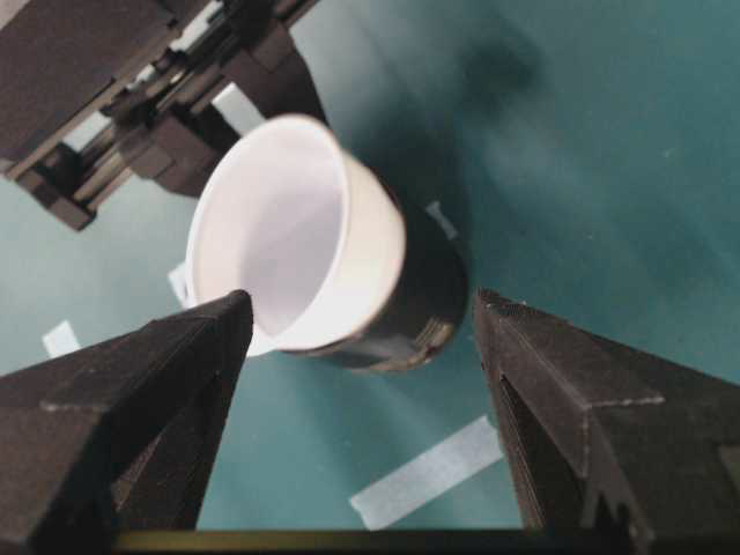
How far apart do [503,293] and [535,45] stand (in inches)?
4.13

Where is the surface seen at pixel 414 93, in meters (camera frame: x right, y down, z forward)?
(0.022, -0.087, 0.332)

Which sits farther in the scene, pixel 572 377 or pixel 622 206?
pixel 622 206

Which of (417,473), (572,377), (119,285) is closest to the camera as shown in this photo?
(572,377)

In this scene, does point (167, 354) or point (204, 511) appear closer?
point (167, 354)

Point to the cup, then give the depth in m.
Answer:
(289, 231), 0.240 m

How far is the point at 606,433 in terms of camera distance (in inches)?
3.29

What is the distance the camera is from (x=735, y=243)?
11.31 inches

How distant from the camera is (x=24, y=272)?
39.6 cm

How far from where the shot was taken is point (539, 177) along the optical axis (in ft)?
1.026

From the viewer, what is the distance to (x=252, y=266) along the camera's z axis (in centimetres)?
23.9

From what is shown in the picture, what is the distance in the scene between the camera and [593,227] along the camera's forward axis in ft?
0.999

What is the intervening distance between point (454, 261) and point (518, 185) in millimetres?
46

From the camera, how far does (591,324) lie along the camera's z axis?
11.92 inches

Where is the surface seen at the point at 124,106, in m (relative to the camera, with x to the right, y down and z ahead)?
(-0.077, -0.058, 0.241)

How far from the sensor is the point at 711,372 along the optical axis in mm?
288

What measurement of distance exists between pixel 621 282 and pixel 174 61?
18.7 cm

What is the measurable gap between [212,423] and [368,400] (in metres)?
0.202
